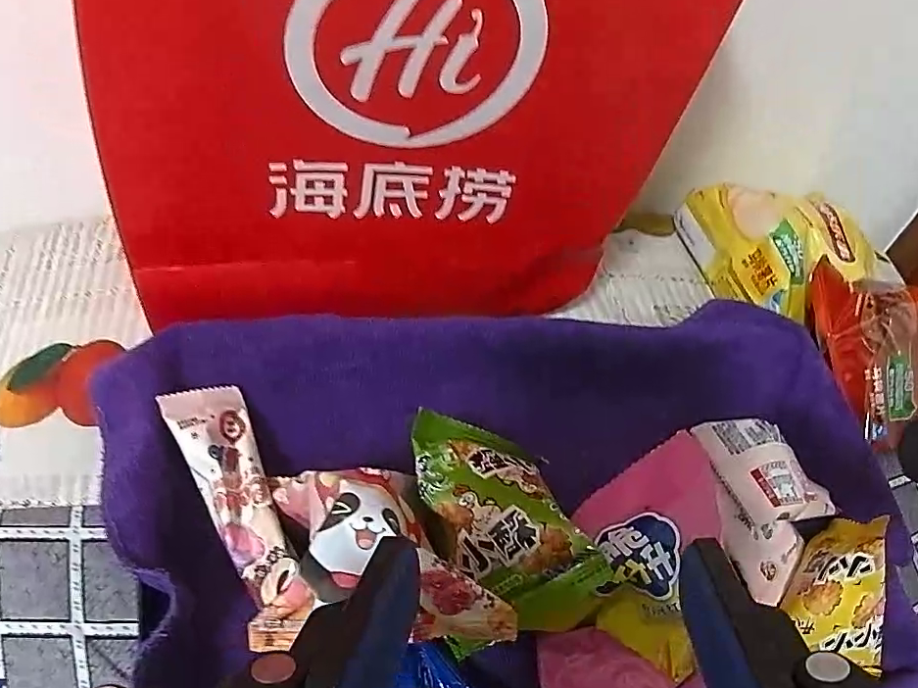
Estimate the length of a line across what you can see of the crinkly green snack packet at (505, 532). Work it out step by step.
Physical span ≈ 9.6 cm
Edges: (417, 413), (575, 625)
Apparent span = √((575 − 417)² + (625 − 413)²) = 264 px
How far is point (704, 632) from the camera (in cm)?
9.9
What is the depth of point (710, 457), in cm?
28.7
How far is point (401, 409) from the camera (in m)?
0.256
